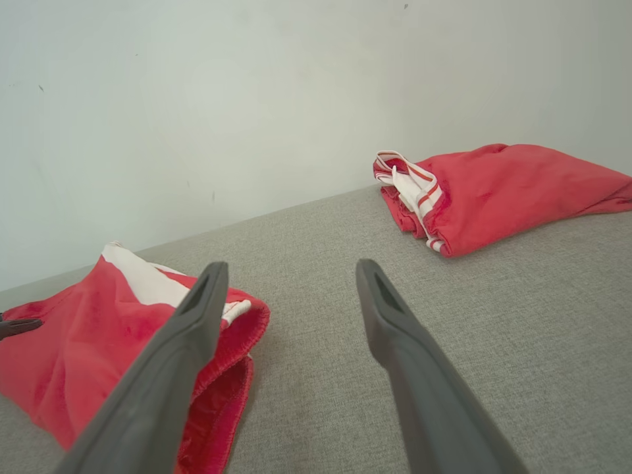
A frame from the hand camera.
Estimate the real-world distance between the spot at pixel (360, 20) and the spot at pixel (18, 372). (in millimetres) Return JSON.
Answer: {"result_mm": 594}
Is the gap between the camera and the spot at pixel (625, 342) smaller than 100 millimetres? Return JSON.
Answer: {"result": false}
Give the depth of the spot at pixel (373, 216) relative to the camera. (in millimetres) Return JSON.
Answer: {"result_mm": 351}
How far away from the viewer does the spot at pixel (459, 246) sit? (in millimetres) Return JSON.
Answer: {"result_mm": 247}
Estimate how far from the lens the spot at pixel (361, 458) is. (in millimetres) Return JSON.
Answer: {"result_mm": 148}
Depth estimate for the spot at pixel (145, 170), please. (in millimetres) Return JSON.
Answer: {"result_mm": 562}
